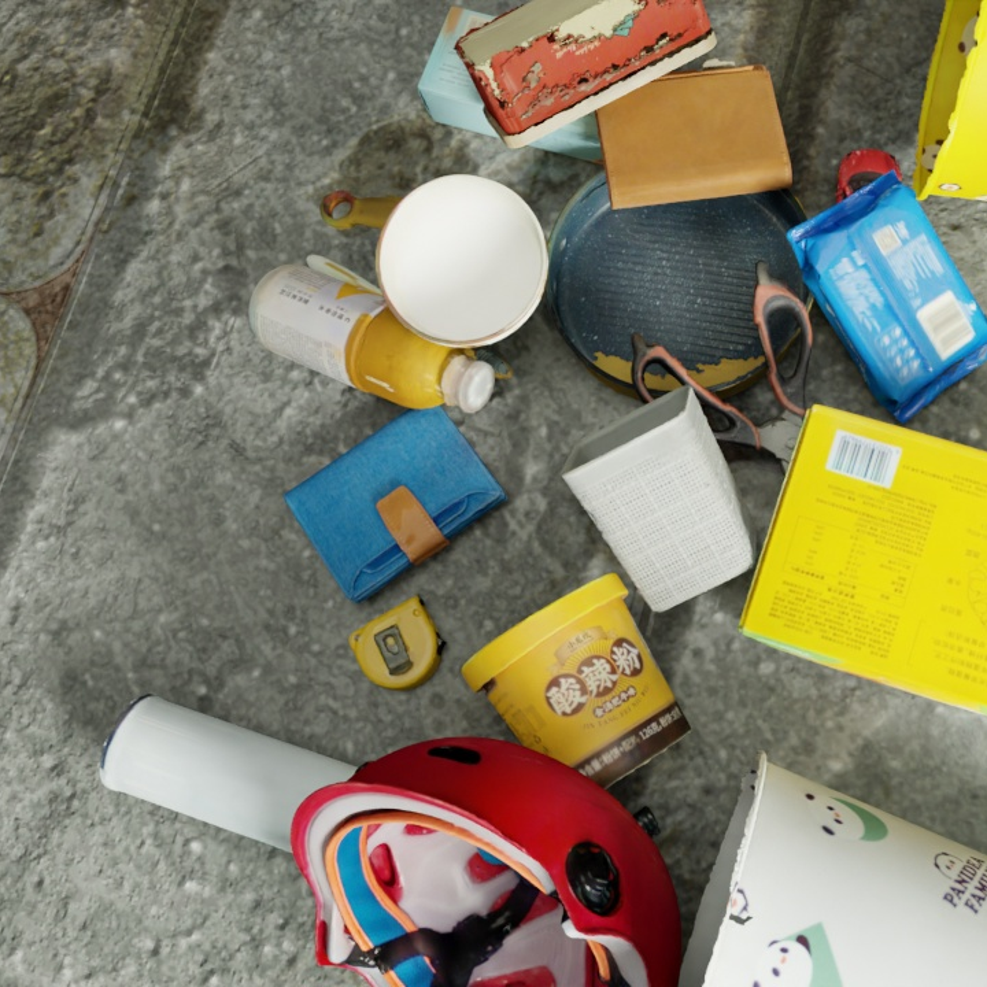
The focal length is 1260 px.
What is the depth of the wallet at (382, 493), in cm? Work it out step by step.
Opposite edges: (318, 555), (474, 449)
True size across the view ~ 13.4 cm
Size in pixels = sqrt((474 - 318)**2 + (555 - 449)**2) = 189 px
Depth = focal length * true size / size in pixels = 1260 * 13.4 / 189 = 89.3 cm
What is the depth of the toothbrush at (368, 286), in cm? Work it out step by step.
Opposite edges: (310, 254), (513, 375)
True size across the view ~ 17.7 cm
Size in pixels = sqrt((513 - 310)**2 + (375 - 254)**2) = 236 px
Depth = focal length * true size / size in pixels = 1260 * 17.7 / 236 = 94.5 cm
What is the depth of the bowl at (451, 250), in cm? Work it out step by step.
Opposite edges: (375, 261), (548, 261)
True size across the view ~ 11.8 cm
Size in pixels = 548 - 375 = 173 px
Depth = focal length * true size / size in pixels = 1260 * 11.8 / 173 = 85.9 cm
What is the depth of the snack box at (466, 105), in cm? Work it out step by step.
Opposite edges: (417, 84), (599, 135)
True size across the view ~ 14.5 cm
Size in pixels = sqrt((599 - 417)**2 + (135 - 84)**2) = 189 px
Depth = focal length * true size / size in pixels = 1260 * 14.5 / 189 = 96.7 cm
